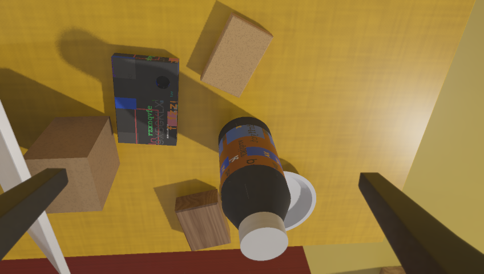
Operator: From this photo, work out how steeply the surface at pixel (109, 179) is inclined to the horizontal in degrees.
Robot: 90 degrees
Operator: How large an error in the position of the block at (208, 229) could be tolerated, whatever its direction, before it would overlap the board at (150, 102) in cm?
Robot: 6.5 centimetres
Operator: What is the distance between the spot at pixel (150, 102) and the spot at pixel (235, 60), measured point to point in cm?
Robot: 7.7 centimetres
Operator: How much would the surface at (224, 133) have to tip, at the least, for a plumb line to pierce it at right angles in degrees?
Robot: 89 degrees
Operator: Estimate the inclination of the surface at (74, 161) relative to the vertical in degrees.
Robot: 89 degrees
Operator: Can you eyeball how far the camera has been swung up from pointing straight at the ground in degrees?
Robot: 32 degrees
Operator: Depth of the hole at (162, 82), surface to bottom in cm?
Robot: 0.5 centimetres
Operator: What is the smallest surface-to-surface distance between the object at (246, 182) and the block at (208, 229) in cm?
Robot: 3.7 centimetres
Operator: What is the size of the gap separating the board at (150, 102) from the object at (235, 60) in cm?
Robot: 1.7 centimetres
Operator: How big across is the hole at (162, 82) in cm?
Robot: 1.1 centimetres
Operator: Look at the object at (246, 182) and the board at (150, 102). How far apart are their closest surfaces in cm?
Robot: 3.7 centimetres
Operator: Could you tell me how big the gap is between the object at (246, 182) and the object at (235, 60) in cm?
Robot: 2.4 centimetres
